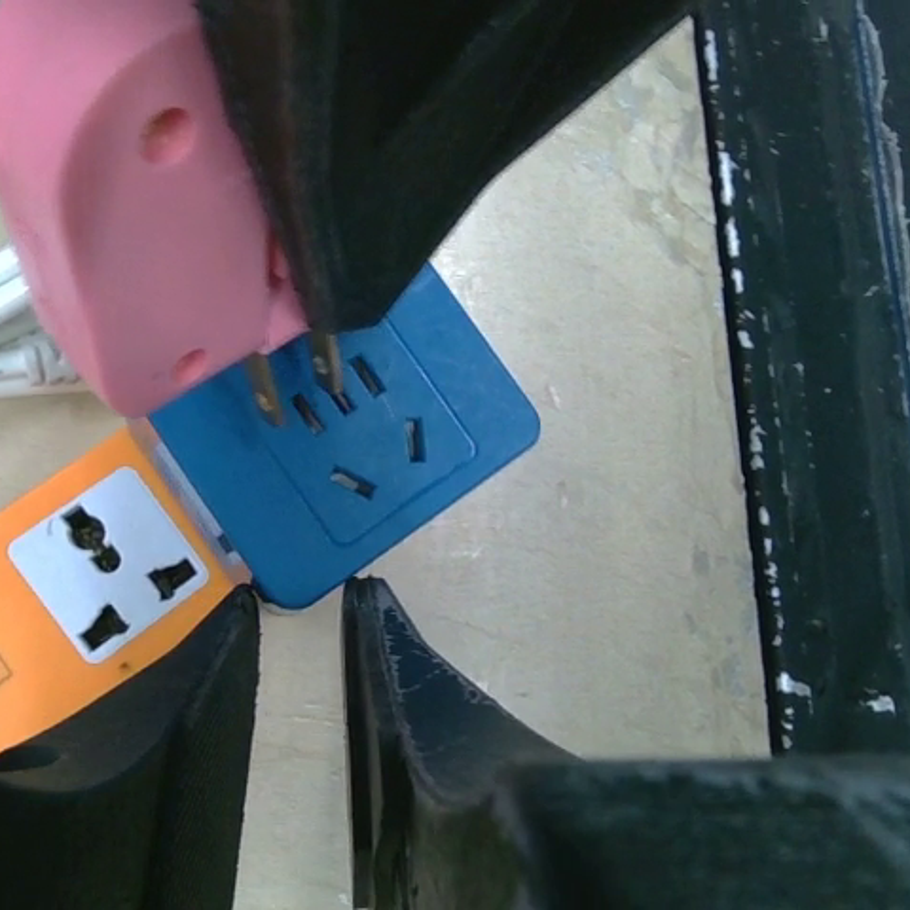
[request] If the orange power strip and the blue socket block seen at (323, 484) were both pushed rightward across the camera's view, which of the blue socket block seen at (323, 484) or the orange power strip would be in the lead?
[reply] the blue socket block
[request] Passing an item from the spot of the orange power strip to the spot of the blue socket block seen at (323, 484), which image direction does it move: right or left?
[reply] right
